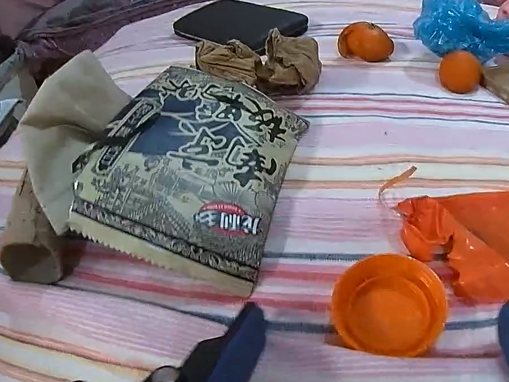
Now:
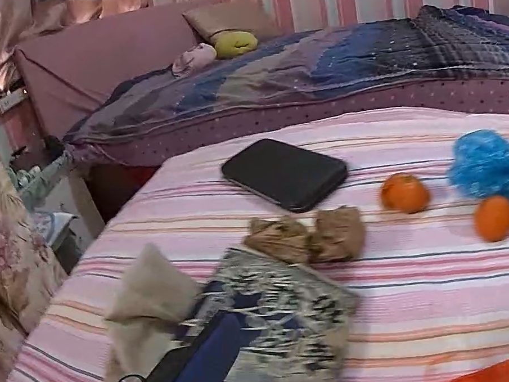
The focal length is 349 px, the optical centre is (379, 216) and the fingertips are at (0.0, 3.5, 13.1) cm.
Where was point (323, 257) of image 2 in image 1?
[272, 82]
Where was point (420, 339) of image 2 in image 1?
[374, 164]
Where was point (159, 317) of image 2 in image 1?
[82, 125]
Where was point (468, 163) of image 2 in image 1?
[437, 14]
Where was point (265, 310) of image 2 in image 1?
[199, 117]
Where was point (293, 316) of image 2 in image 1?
[230, 125]
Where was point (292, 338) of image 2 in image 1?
[225, 146]
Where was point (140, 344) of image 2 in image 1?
[54, 154]
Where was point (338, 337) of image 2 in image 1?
[278, 153]
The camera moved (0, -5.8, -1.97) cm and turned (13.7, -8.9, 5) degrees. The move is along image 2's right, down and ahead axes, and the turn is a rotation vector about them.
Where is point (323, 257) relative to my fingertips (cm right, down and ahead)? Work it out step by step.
Match in image 1: (272, 82)
Lens distortion: too large to triangulate
Estimated depth ~ 24.1 cm
Right of the camera = (x - centre x) * depth / focal length = (323 - 379) * 24.1 / 349 = -3.9 cm
Down from the camera = (y - centre y) * depth / focal length = (257 - 216) * 24.1 / 349 = 2.8 cm
Offset = (right, down, depth) - fingertips = (-3.9, 2.8, 24.1) - (0.0, 3.5, 13.1) = (-3.9, -0.7, 11.0) cm
Would closing now pinch that exact spot? no
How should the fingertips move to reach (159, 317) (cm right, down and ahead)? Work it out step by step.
Match in image 1: (82, 125)
Lens distortion: too large to triangulate
Estimated depth ~ 16.0 cm
Right of the camera ~ -12.2 cm
Down from the camera ~ 5.6 cm
Offset = (right, down, depth) - fingertips = (-12.2, 5.6, 16.0) - (0.0, 3.5, 13.1) = (-12.2, 2.1, 2.9) cm
Would closing now pinch that exact spot? no
